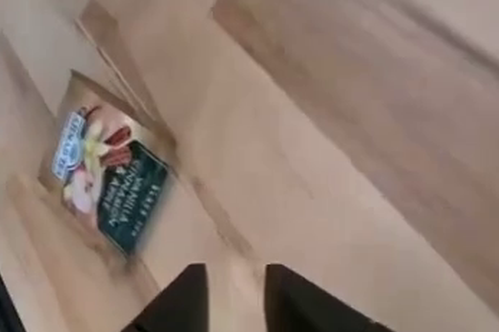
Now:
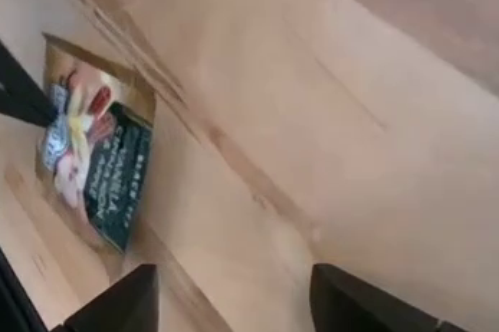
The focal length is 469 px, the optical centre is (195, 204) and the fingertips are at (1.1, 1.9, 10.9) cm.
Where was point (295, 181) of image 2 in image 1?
[250, 227]
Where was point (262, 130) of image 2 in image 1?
[232, 186]
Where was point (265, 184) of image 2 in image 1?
[227, 225]
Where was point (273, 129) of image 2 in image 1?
[239, 187]
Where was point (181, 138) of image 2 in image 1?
[169, 180]
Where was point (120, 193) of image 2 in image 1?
[132, 209]
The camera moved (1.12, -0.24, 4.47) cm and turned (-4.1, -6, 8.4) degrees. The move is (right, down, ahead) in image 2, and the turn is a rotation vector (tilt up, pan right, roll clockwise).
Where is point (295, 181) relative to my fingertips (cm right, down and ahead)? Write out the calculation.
Match in image 1: (250, 227)
Lens distortion: small
With the camera's turn undone = (250, 227) rotated by (4.1, 6, -8.4) degrees = (301, 182)
Disparity in x = 301 - 295 = 6 px, too small to triangulate
Depth ≈ 11.4 cm
Right of the camera = (x - centre x) * depth / focal length = (295 - 195) * 11.4 / 469 = 2.4 cm
Down from the camera = (y - centre y) * depth / focal length = (181 - 204) * 11.4 / 469 = -0.6 cm
From the fingertips = (right, down, depth) - fingertips = (2.4, -0.6, 11.4) - (1.1, 1.9, 10.9) = (1.3, -2.5, 0.5) cm
Between the fingers? no
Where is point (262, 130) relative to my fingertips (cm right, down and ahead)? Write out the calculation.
Match in image 1: (232, 186)
Lens distortion: small, but the shift is too small to rely on once the turn is undone
Depth ≈ 11.9 cm
Right of the camera = (x - centre x) * depth / focal length = (262 - 195) * 11.9 / 469 = 1.7 cm
Down from the camera = (y - centre y) * depth / focal length = (130 - 204) * 11.9 / 469 = -1.9 cm
From the fingertips = (right, down, depth) - fingertips = (1.7, -1.9, 11.9) - (1.1, 1.9, 10.9) = (0.6, -3.8, 1.0) cm
Between the fingers? no
